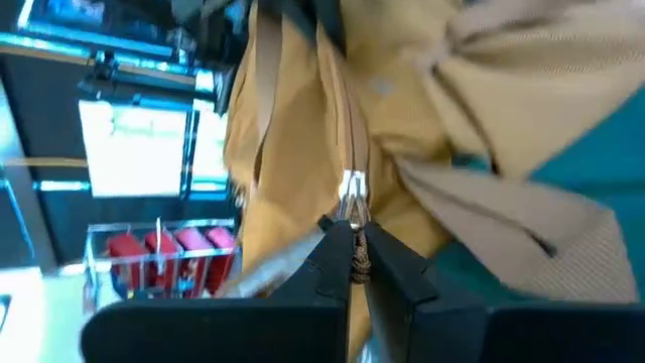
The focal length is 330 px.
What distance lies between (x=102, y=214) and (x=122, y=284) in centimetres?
81.7

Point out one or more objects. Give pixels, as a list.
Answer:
- metal slider (351, 194)

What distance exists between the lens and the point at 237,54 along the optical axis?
0.541 m

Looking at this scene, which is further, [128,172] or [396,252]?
[128,172]

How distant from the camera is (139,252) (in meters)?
3.663

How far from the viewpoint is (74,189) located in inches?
128.83

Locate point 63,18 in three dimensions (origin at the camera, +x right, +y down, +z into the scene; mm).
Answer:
(-700, -445, 865)

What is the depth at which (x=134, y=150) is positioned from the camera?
3281 mm

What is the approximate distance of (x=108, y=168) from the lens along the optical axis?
3.282 m

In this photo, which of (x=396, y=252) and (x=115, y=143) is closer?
(x=396, y=252)

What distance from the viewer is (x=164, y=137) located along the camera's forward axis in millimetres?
3348

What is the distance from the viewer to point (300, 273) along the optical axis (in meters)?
0.069

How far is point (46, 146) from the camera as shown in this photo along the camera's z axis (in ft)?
9.669

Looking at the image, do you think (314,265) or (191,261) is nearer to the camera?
(314,265)

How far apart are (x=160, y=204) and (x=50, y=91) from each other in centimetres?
153.2

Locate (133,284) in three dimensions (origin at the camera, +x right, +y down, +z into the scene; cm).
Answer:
(-215.2, 112.2, 362.6)

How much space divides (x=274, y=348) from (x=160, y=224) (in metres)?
4.398

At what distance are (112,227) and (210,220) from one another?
108.0 centimetres
